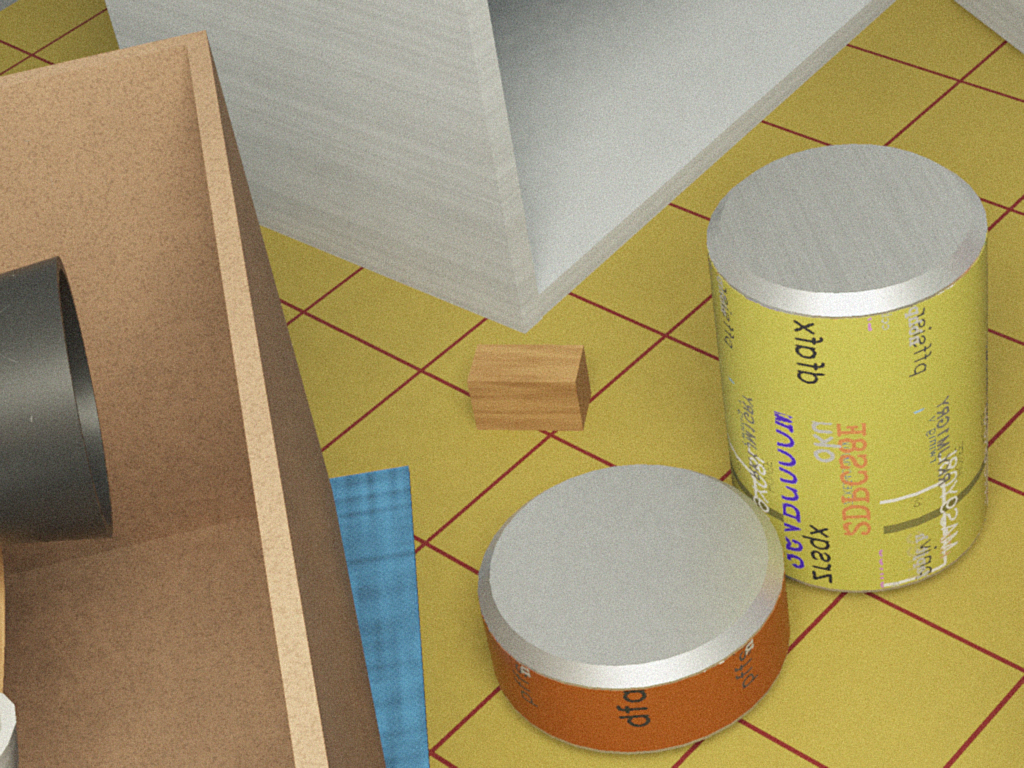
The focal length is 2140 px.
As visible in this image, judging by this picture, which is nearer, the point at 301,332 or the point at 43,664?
the point at 43,664

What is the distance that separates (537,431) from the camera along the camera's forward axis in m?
0.688

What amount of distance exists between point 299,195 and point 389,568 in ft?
0.581

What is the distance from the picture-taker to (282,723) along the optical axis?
602mm

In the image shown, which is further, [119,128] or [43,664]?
[43,664]

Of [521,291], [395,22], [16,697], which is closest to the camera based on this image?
[16,697]

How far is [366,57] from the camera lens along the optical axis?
0.692 m

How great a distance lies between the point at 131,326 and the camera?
615mm

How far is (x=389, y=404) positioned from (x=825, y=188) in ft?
0.622

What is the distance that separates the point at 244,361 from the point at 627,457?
23.6cm

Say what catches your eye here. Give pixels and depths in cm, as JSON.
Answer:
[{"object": "can", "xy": [635, 608], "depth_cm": 57.5}]

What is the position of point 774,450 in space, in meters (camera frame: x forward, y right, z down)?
(0.586, 0.072, 0.018)

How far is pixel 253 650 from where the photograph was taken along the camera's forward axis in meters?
0.625

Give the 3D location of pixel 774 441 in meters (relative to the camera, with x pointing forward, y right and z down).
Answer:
(0.584, 0.072, 0.016)

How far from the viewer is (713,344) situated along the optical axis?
70.8cm

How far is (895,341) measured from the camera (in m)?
0.550

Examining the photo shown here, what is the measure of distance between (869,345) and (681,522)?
81 millimetres

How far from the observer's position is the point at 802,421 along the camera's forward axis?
572 millimetres
